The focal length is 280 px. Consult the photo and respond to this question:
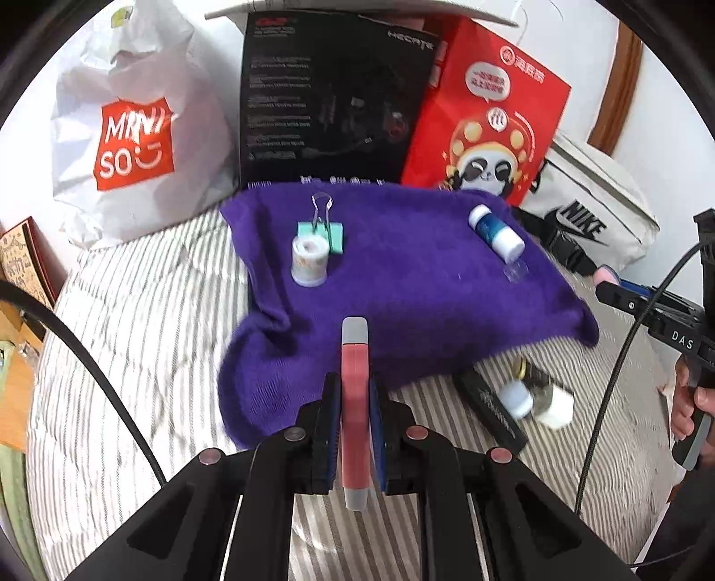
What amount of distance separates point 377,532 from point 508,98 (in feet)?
1.517

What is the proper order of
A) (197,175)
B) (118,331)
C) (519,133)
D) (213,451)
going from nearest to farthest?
(213,451) → (118,331) → (197,175) → (519,133)

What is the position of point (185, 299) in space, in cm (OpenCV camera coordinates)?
(-14.1, -0.8, 20.0)

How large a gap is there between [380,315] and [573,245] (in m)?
0.363

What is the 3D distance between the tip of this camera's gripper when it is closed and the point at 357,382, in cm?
2.1

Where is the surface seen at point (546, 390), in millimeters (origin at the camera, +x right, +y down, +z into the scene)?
(162, 68, 181)

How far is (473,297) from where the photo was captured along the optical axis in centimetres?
24.8

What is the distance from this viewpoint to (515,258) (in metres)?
0.297

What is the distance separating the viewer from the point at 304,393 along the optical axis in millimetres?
148

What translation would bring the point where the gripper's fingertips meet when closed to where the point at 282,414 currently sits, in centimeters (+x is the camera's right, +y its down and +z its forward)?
(-4.1, 2.6, 1.7)

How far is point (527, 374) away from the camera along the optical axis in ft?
0.642

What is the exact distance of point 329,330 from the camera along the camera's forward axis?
20.0 cm

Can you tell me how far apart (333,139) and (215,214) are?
161 millimetres

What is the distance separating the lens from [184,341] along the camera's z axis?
17.8cm

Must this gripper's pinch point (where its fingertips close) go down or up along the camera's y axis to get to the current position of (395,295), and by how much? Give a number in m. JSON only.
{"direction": "up", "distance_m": 0.047}

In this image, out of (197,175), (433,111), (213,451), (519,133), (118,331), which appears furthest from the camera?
(519,133)

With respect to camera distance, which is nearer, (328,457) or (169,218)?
(328,457)

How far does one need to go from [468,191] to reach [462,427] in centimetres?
30.6

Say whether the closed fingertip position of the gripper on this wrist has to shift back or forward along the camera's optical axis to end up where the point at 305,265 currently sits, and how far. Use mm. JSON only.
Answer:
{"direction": "forward", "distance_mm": 80}

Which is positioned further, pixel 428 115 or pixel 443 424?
pixel 428 115

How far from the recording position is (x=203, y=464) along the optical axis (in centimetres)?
5.9

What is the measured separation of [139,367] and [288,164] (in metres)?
0.262

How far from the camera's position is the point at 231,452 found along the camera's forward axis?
139mm

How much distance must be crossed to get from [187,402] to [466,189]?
39.8 cm

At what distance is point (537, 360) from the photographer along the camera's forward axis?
0.720ft

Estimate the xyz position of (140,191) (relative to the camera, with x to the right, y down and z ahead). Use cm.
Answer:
(-20.0, -11.0, 18.3)

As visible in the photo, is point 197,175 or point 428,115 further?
point 428,115
